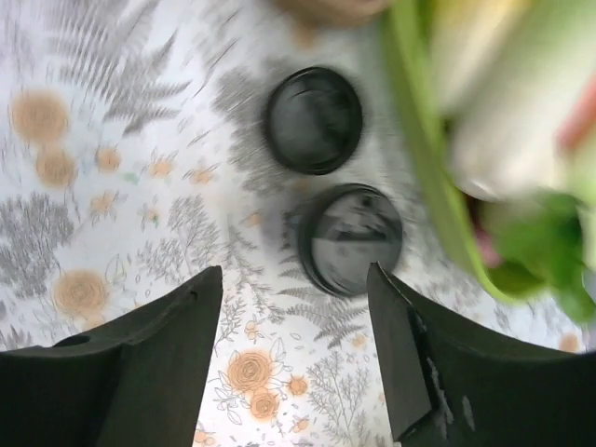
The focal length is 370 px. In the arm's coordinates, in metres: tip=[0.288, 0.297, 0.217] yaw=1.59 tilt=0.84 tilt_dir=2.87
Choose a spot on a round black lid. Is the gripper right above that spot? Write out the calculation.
Round black lid: at (313, 114)
Where the gripper would land: (228, 232)
Offset right in the picture ≈ 0.071 m
Offset up in the picture ≈ 0.108 m
Picture right, in the arm's axes = (cos(yaw), sin(yaw)) = (cos(1.59), sin(1.59)) = (-0.019, 1.000)
Picture up, in the arm's axes = (-sin(yaw), cos(yaw)) = (-1.000, -0.019)
Move = offset right * picture right + offset up * picture up = 0.071 * (-0.019, 1.000) + 0.108 * (-1.000, -0.019) = (-0.109, 0.069) m
Target = tip + move = (0.288, 0.297) + (-0.109, 0.069) = (0.179, 0.366) m
Distance to move = sqrt((-0.109)^2 + 0.069^2) = 0.129 m
Lined up (within 0.02 m)? 0.129 >= 0.02, so no
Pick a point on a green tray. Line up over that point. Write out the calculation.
Green tray: at (509, 283)
Where the gripper would land: (228, 232)
Offset right in the picture ≈ 0.285 m
Offset up in the picture ≈ -0.056 m
Picture right, in the arm's axes = (cos(yaw), sin(yaw)) = (cos(1.59), sin(1.59)) = (-0.019, 1.000)
Picture up, in the arm's axes = (-sin(yaw), cos(yaw)) = (-1.000, -0.019)
Move = offset right * picture right + offset up * picture up = 0.285 * (-0.019, 1.000) + (-0.056) * (-1.000, -0.019) = (0.051, 0.286) m
Target = tip + move = (0.288, 0.297) + (0.051, 0.286) = (0.339, 0.583) m
Distance to move = sqrt(0.051^2 + 0.286^2) = 0.291 m
Already lined up (within 0.02 m)? 0.291 >= 0.02, so no
